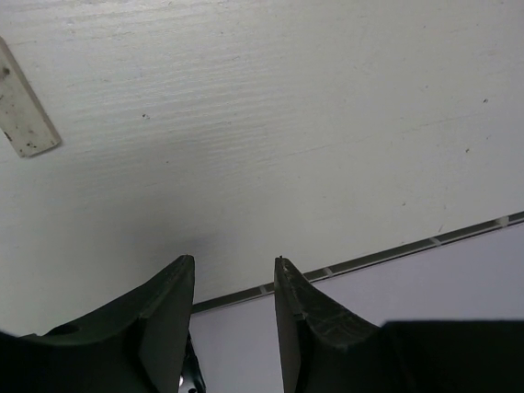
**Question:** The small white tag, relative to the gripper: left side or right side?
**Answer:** left

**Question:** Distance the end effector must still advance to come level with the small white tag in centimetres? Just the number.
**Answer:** 7.5

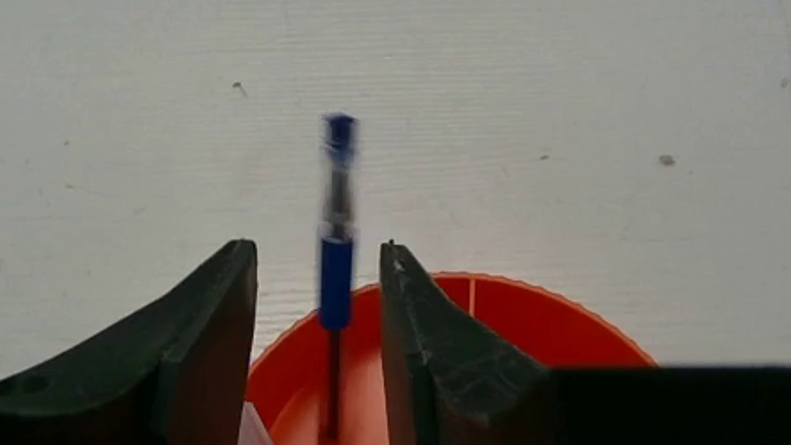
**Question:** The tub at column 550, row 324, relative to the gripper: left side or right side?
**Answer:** right

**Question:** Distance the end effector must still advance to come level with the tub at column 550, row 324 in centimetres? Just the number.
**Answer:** 1.7

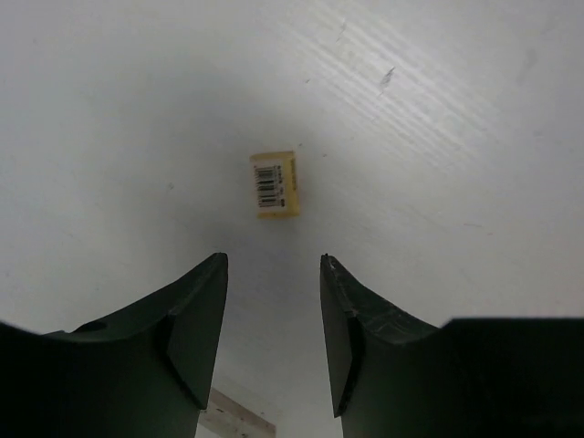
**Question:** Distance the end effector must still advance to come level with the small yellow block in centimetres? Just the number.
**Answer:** 4.6

